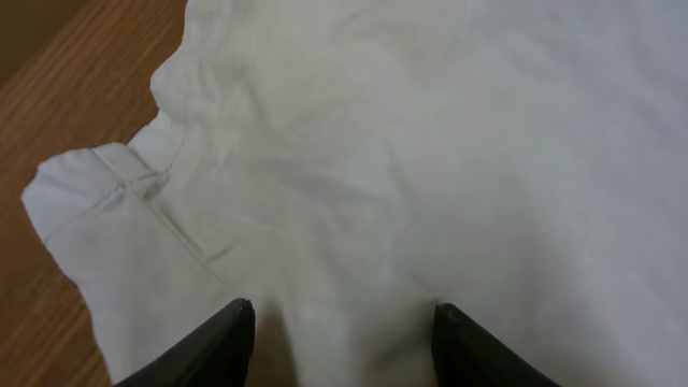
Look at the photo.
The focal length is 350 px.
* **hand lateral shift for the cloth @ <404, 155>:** 2.1 centimetres to the right
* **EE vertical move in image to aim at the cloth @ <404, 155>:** up
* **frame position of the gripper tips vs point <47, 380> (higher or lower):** higher
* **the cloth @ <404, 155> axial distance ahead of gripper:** 4.3 centimetres
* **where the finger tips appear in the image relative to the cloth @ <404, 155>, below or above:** below
